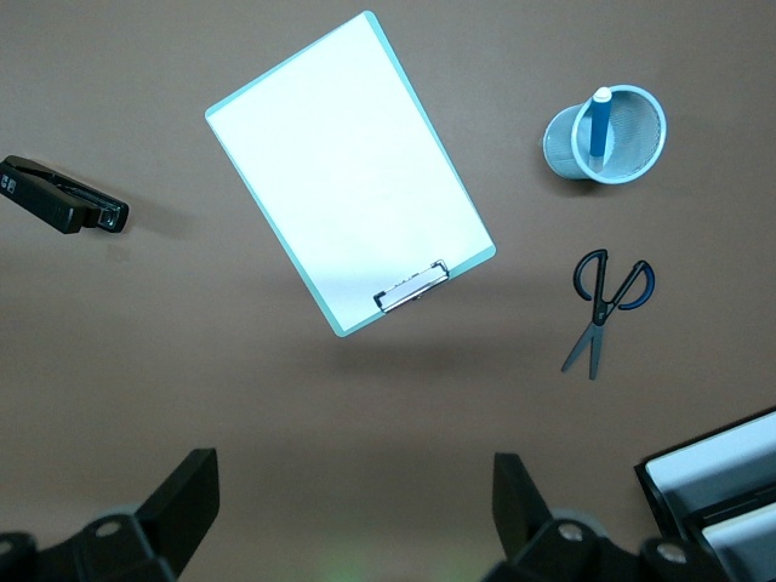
Prompt: I'm trying to aim at the blue marker at x=600, y=129 — tell me the sideways and up/down shift.
Response: Aligning the claw with the blue marker at x=600, y=129 in the gripper frame takes 8.7 inches right and 7.3 inches up.

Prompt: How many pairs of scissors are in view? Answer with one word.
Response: One

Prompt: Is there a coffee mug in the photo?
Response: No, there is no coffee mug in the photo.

Prompt: Please estimate how far the blue marker at x=600, y=129 lies ahead of the gripper tips along its pointing axis.
Response: Along where the gripper points, the separation between its tips and the blue marker at x=600, y=129 is 12.5 inches.

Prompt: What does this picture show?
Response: Office supplies, including a clipboard with white paper, a stapler, scissors and a mesh cup holding a marker, lie on a brownish-grey surface, with a black tray at one corner and dark gripper fingers at the bottom edge.

